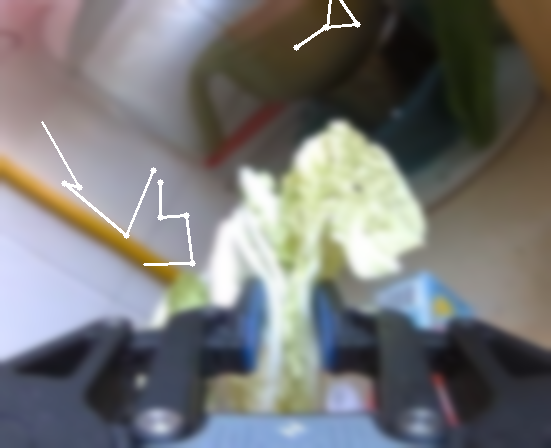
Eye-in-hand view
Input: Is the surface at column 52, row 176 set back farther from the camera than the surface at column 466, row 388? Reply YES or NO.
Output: YES
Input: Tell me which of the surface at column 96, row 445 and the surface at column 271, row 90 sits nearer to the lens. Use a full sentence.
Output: Comparing the surface at column 96, row 445 and the surface at column 271, row 90, the smaller distance from the camera belongs to the surface at column 96, row 445.
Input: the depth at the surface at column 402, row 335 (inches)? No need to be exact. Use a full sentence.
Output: The surface at column 402, row 335 has a depth from the camera of 3 inches.
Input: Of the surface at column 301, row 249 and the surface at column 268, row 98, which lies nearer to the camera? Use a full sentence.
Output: In the depth comparison of the surface at column 301, row 249 and the surface at column 268, row 98, the closer one is the surface at column 301, row 249.
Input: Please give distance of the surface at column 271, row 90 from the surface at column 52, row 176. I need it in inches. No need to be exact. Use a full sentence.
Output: The distance separating the surface at column 271, row 90 and the surface at column 52, row 176 is roughly 10 inches.
